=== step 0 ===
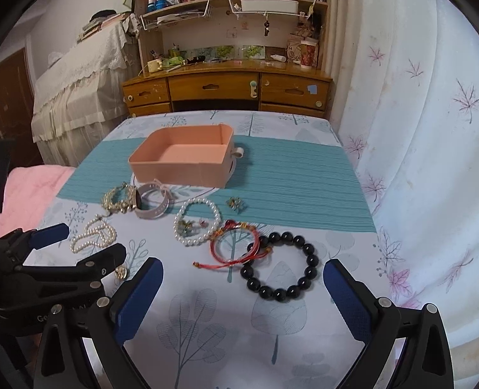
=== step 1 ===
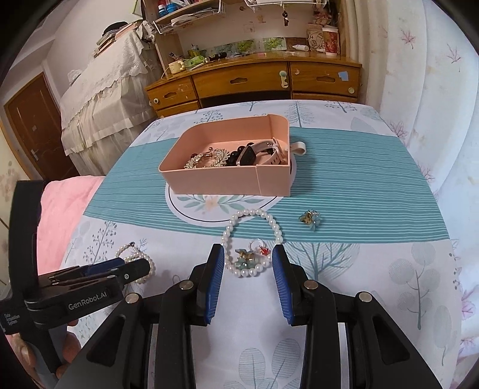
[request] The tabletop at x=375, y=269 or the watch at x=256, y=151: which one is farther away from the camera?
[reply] the watch
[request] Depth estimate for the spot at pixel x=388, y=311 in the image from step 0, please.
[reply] 5.1 centimetres
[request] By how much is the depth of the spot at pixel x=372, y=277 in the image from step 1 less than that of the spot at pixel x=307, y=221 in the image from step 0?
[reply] 11.7 centimetres
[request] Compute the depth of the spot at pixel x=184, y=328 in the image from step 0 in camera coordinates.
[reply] 16.3 centimetres
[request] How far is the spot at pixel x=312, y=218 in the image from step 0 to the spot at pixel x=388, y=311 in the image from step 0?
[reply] 21.5 centimetres
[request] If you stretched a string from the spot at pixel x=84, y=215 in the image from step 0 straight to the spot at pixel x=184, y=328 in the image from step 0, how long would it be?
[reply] 27.7 centimetres
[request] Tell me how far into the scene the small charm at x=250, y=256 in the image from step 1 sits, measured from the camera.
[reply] 18.2 centimetres
